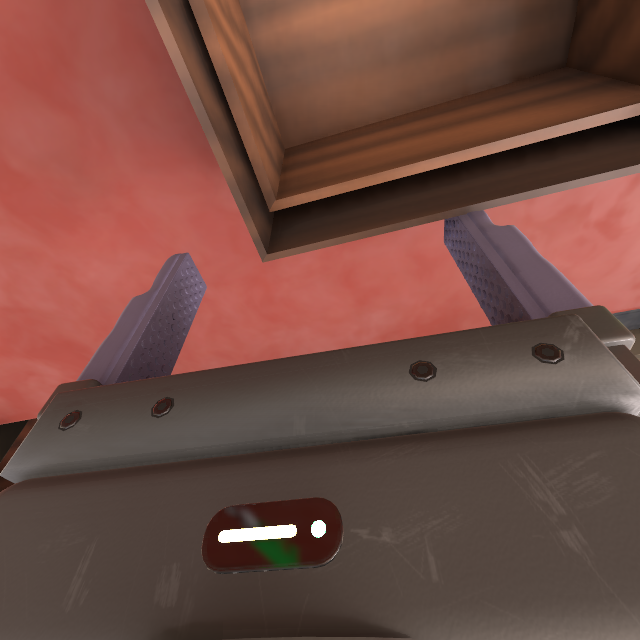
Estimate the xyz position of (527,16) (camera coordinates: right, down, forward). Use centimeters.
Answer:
(9.1, -13.3, 14.8)

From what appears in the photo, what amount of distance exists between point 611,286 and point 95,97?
1.191 ft

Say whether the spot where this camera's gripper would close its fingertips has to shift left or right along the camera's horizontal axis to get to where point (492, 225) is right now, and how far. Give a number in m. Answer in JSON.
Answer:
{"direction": "right", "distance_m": 0.060}

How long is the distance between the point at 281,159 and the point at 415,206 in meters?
0.075

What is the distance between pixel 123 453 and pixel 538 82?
211mm

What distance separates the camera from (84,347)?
0.298 meters

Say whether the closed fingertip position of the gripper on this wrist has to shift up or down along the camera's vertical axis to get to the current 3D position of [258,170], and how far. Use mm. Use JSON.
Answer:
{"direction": "up", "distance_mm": 24}

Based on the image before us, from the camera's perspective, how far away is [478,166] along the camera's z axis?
0.139 m

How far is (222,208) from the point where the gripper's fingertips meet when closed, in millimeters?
95

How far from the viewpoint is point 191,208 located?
0.697 feet

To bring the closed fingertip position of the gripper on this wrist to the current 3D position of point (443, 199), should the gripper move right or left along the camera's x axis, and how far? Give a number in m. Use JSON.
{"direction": "right", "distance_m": 0.049}

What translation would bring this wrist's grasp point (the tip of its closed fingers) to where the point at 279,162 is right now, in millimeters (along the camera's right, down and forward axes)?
(-17, -42, 9)

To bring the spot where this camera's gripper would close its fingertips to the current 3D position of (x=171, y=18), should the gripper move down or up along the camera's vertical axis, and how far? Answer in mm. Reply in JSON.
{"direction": "up", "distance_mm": 46}

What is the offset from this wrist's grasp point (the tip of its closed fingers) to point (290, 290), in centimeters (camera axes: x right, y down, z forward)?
(-2.0, 1.0, 11.0)

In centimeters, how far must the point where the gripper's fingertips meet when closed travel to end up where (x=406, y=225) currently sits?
4.2

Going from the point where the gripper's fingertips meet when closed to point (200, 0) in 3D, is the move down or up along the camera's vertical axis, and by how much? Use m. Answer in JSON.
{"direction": "up", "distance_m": 0.058}

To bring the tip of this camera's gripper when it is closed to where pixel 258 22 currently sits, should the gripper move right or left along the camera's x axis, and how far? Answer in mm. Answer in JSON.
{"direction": "left", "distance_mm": 25}

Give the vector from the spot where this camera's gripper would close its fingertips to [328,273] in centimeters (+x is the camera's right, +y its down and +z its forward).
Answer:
(0.8, -0.2, 9.9)

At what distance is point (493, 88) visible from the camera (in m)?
0.165

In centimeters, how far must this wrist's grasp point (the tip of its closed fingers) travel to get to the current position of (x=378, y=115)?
8.2
